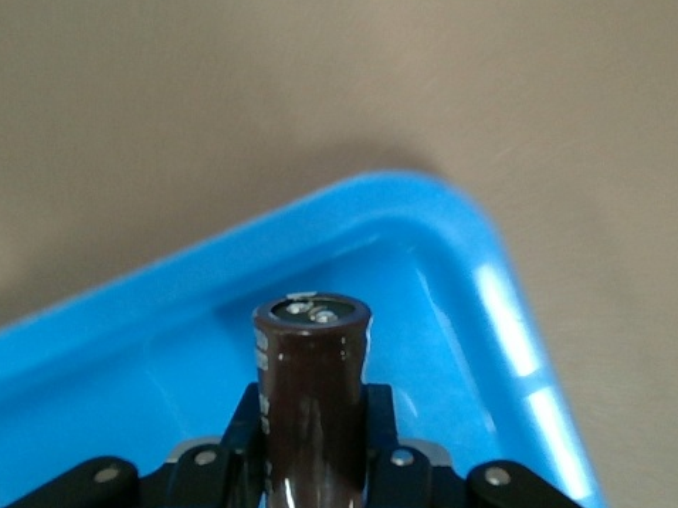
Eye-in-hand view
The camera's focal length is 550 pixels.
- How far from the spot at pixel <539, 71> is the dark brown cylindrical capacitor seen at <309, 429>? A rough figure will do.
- 5 in
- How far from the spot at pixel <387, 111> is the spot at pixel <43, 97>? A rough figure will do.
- 5 in
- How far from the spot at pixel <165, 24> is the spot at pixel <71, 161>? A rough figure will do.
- 2 in
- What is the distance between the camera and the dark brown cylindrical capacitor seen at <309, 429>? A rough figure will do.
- 5 in
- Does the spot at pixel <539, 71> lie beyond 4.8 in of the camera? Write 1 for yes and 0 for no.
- 1
